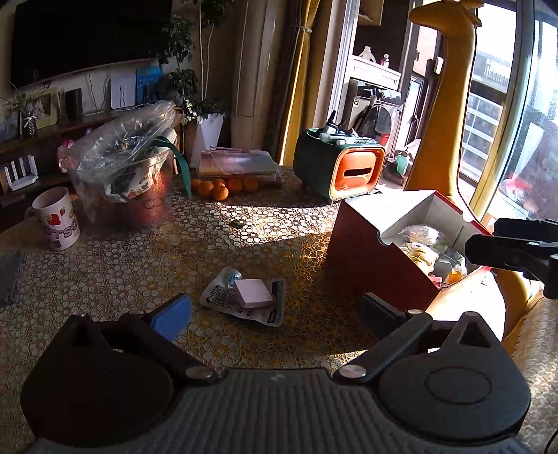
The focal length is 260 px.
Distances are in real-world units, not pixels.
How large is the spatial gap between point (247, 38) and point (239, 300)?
173.7 cm

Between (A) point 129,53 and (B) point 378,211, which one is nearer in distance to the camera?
(B) point 378,211

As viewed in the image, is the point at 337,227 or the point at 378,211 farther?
the point at 378,211

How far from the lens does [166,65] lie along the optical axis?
56.88 inches

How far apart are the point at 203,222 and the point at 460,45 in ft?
3.018

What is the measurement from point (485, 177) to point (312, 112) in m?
1.178

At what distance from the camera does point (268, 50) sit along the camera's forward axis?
1.411 m

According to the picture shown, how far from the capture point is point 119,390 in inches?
1.78

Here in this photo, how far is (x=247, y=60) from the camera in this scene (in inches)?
58.06

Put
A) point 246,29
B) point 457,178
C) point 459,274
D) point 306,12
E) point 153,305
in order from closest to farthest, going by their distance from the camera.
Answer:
point 153,305, point 459,274, point 457,178, point 306,12, point 246,29

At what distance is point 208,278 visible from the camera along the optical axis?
37.8 centimetres

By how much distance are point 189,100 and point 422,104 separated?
2349 mm

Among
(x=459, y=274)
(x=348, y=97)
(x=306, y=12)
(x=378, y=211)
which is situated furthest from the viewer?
(x=348, y=97)

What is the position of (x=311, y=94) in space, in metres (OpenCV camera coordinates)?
(0.240, -0.934, 1.583)

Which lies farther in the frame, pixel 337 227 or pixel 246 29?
pixel 246 29

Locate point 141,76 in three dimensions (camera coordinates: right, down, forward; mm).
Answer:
(-959, -1114, 1440)

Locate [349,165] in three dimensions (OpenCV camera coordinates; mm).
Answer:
(166, -150, 556)

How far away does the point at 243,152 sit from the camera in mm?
670

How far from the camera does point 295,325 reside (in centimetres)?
33.0

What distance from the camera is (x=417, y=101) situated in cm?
221.8

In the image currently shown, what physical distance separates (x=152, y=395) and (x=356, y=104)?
2.011 metres

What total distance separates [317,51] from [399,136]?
4.179 ft

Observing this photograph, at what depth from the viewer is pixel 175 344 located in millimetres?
280
